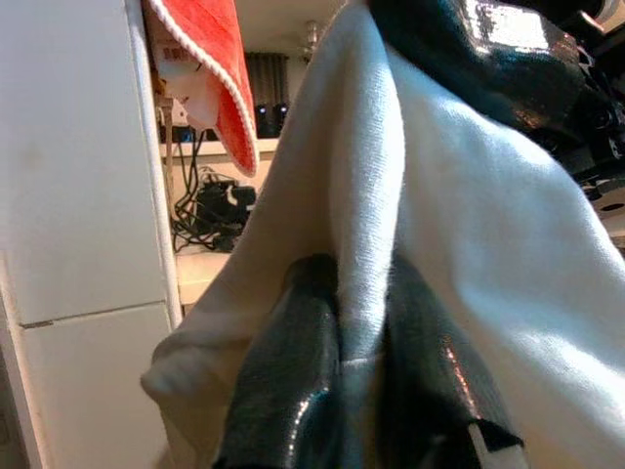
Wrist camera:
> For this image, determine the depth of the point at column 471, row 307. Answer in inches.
3.3 inches
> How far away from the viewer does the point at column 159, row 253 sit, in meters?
0.364 meters
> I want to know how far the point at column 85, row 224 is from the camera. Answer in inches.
13.2 inches
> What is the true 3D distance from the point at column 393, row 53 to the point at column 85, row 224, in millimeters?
334 millimeters
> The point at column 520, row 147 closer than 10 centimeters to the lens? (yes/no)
yes
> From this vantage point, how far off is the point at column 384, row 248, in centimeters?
7.0 centimeters
